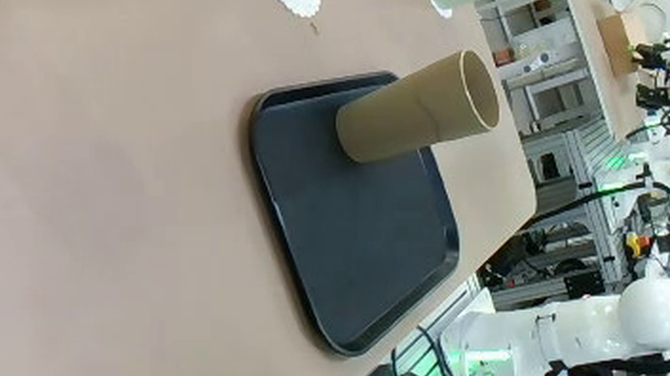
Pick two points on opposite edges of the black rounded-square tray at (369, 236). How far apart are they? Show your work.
Real size: about 26.5 cm
Edge pixels: (315, 84), (399, 318)
Apparent size = sqrt((399 - 315)^2 + (318 - 84)^2) = 249 px
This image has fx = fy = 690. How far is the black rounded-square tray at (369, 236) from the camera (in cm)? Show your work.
Distance = focal length * real size / apparent size = 690 * 26.5 / 249 = 73.4 cm
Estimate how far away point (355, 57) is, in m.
0.798
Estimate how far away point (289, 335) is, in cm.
59.3
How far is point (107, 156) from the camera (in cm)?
46.4
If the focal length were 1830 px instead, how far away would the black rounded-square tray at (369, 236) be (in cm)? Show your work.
Distance = focal length * real size / apparent size = 1830 * 26.5 / 249 = 194.8 cm
